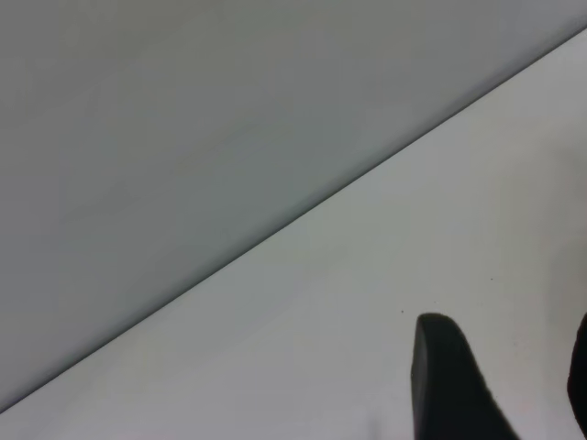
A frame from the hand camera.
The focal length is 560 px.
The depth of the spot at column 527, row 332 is 42.4 cm.
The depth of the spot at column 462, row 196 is 49.0 cm.
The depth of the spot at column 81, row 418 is 48.2 cm.
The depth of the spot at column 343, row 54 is 42.3 cm.
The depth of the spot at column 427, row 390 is 9.4 cm.
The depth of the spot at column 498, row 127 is 51.5 cm.
